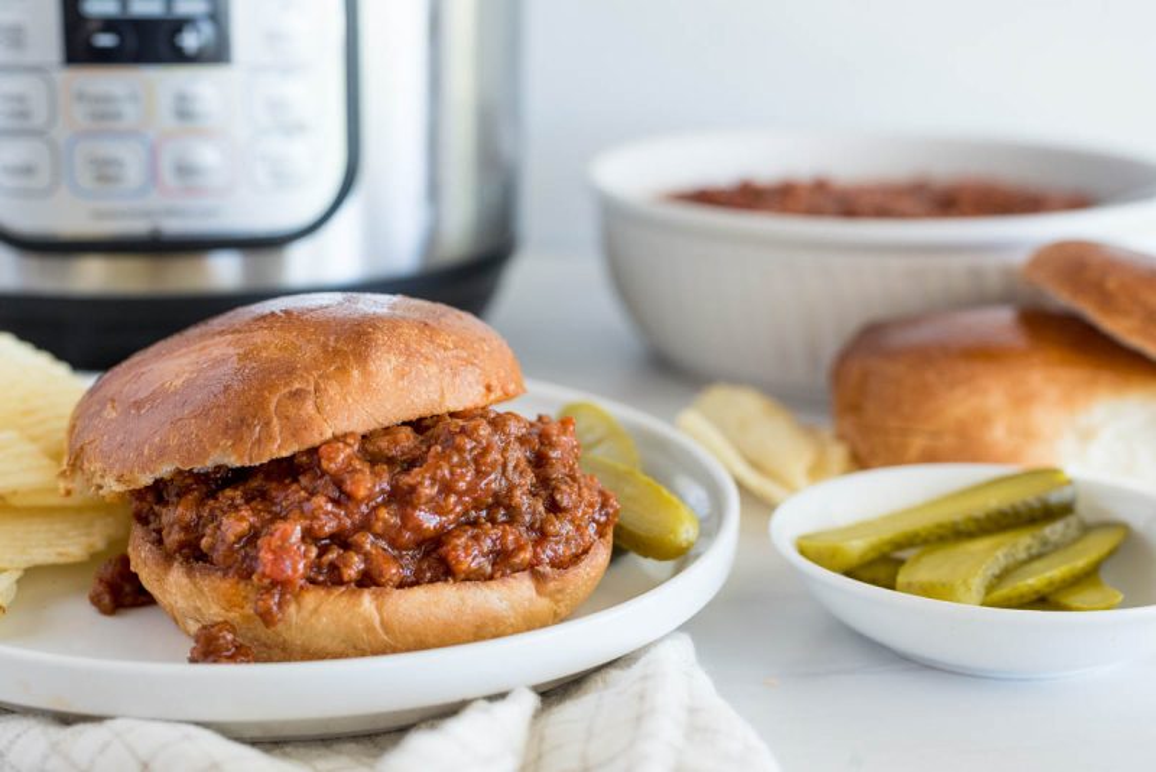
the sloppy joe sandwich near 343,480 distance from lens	475mm
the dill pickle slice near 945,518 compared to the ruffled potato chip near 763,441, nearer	The dill pickle slice
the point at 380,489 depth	481mm
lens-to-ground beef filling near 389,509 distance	480mm
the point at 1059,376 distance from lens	616mm
